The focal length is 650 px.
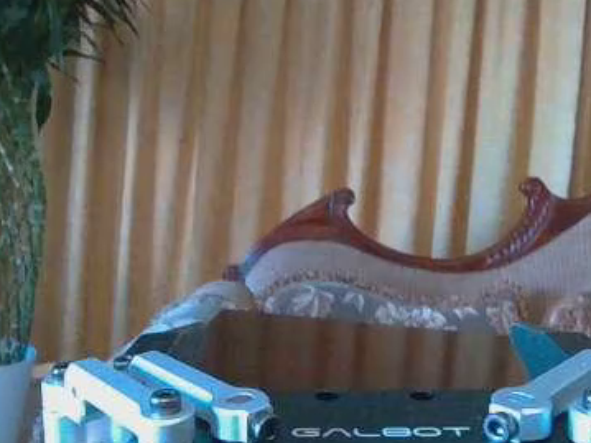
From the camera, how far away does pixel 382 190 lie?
2458mm

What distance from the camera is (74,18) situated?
1.962 m

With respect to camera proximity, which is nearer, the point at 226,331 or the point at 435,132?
the point at 226,331

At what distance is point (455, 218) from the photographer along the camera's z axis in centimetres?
243.9

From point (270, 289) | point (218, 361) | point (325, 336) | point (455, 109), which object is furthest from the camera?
point (455, 109)

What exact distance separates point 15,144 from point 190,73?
0.785m

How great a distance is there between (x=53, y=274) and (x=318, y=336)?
6.911 feet

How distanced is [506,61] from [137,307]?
1704 mm

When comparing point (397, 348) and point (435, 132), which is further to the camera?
point (435, 132)

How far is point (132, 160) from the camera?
2549 millimetres

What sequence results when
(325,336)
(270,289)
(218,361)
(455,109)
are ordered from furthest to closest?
(455,109), (270,289), (325,336), (218,361)

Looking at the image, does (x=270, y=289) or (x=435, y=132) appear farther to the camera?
(x=435, y=132)

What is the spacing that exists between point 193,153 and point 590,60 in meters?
1.545

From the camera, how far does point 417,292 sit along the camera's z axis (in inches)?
70.59

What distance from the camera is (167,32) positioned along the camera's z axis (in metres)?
2.483

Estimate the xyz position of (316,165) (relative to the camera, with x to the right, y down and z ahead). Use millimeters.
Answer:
(84, -216, 2473)

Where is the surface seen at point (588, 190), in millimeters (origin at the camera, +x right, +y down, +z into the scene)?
(1094, -117, 2360)

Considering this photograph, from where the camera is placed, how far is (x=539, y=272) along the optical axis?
6.100 ft

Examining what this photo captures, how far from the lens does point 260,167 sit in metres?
2.500

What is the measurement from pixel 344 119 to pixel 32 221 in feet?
3.763

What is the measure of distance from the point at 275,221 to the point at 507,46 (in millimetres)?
1091

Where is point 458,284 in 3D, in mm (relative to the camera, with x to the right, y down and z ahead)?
(461, 175, 1823)

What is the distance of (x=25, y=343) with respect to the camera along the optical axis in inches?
78.51
